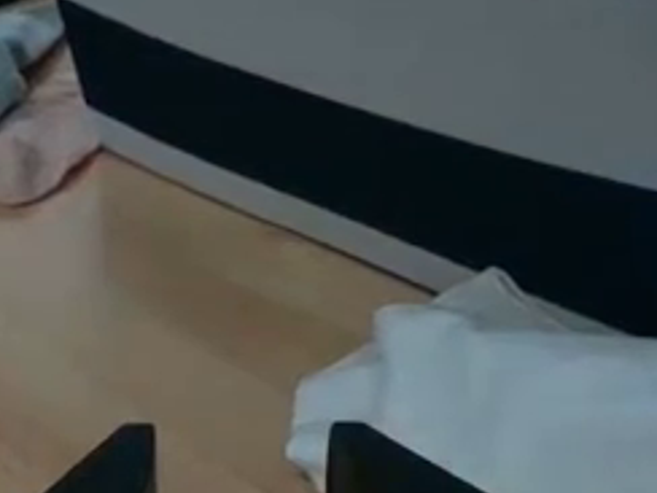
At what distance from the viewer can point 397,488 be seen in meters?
0.086

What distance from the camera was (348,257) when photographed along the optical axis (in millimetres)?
426

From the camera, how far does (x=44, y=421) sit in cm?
33.1

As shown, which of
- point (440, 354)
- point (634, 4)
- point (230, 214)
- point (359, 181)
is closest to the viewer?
point (634, 4)

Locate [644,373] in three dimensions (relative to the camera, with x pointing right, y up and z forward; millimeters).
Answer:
(96, -40, 293)

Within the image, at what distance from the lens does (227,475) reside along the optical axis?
0.315 m

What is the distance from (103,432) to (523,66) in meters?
0.196

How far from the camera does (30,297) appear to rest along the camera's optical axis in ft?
1.291

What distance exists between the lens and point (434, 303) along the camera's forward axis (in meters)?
0.369

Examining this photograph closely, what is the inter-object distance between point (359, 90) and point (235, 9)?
63 mm

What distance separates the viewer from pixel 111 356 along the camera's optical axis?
0.362m

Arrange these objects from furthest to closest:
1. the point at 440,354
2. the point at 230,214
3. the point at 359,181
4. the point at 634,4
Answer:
1. the point at 230,214
2. the point at 359,181
3. the point at 440,354
4. the point at 634,4

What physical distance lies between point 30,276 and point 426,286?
0.184 meters

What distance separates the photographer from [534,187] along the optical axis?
1.070 feet

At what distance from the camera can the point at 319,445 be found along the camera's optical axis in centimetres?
30.4

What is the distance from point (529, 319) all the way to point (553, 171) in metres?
0.060

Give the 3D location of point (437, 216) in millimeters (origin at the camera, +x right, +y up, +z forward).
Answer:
(41, 11, 364)

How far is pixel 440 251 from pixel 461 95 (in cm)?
7.9

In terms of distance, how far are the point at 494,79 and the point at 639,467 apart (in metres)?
0.129

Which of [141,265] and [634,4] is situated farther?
[141,265]

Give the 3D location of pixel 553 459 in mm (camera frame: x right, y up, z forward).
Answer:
(67, -66, 283)

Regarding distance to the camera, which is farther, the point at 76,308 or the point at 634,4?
the point at 76,308
